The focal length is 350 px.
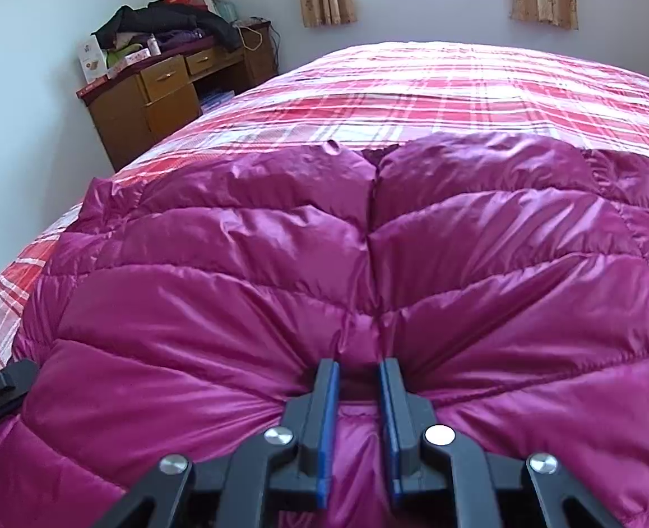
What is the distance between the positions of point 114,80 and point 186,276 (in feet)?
5.64

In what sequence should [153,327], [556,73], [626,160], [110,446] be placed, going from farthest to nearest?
1. [556,73]
2. [626,160]
3. [153,327]
4. [110,446]

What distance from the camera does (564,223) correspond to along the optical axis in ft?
0.37

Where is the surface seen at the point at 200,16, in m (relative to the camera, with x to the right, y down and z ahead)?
(-0.711, -1.372, 1.458)

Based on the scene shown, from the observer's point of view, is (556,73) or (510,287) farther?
(556,73)

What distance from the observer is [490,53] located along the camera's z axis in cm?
74.9

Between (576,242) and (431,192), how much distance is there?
0.219 ft

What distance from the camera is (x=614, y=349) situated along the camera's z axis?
0.08 m

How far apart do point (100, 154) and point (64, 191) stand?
0.30m

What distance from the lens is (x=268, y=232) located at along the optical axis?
141 millimetres

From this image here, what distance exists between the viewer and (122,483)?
86mm

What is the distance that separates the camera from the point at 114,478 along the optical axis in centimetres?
8.8

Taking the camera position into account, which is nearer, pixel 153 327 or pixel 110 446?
pixel 110 446

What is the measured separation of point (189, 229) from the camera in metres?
0.15

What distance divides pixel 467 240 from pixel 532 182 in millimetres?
55

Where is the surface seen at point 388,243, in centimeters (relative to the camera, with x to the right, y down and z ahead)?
(2.5, -0.8, 13.5)

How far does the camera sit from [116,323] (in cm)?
12.3

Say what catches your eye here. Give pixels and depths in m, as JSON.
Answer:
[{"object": "bed", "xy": [531, 86], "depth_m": 0.430}]
